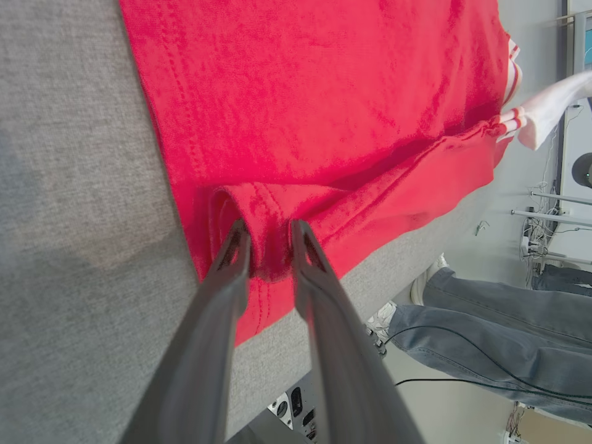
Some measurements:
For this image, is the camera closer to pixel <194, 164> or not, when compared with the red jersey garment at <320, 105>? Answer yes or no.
yes

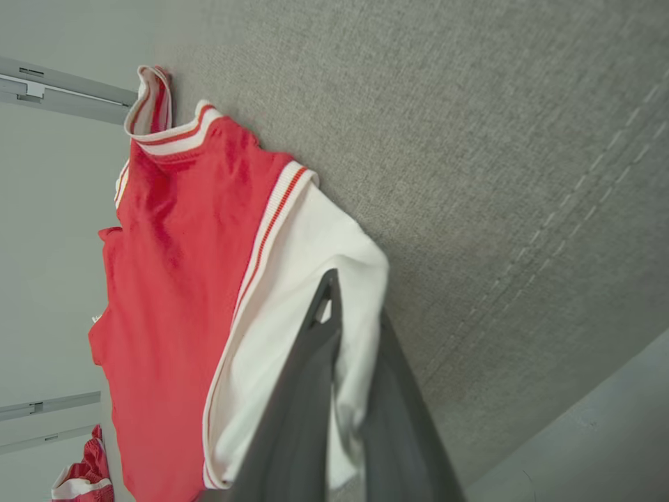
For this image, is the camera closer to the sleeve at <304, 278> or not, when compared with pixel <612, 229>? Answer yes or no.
no

